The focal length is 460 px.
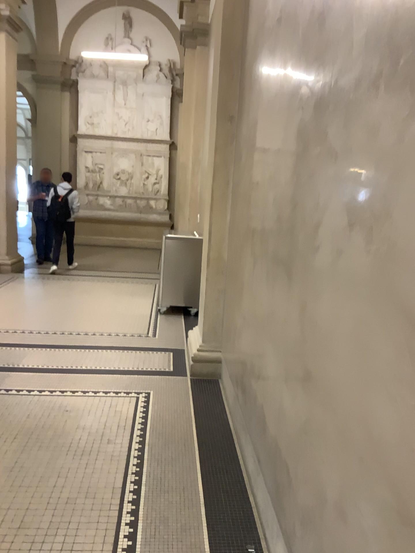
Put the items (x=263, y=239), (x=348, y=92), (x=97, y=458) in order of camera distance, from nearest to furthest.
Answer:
(x=348, y=92), (x=263, y=239), (x=97, y=458)

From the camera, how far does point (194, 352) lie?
4.15 meters

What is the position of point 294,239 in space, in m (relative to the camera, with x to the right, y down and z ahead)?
(0.35, -0.15, 1.92)

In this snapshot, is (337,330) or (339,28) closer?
(337,330)

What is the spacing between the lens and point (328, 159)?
1.51m

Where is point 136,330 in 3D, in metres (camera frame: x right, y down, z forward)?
(-0.77, 0.60, 4.97)

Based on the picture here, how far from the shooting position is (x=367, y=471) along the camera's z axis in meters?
1.12

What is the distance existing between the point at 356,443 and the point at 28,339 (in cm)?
401

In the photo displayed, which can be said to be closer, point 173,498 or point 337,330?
point 337,330

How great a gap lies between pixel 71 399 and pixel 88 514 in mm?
1283

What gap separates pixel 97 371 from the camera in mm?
3934

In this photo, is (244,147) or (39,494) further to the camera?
(244,147)

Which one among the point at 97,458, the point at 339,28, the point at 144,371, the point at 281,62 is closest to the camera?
the point at 339,28

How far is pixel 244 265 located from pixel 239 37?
176 cm

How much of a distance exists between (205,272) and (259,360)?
5.73ft

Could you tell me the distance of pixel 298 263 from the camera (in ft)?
6.04

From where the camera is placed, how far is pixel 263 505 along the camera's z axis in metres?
2.18

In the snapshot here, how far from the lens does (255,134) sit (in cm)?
284

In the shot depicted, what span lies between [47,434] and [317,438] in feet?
6.59

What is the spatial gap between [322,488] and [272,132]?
1.67 metres

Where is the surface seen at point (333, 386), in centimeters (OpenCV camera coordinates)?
(37, 33, 138)

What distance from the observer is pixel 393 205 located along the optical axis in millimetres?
1056

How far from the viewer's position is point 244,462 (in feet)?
8.65
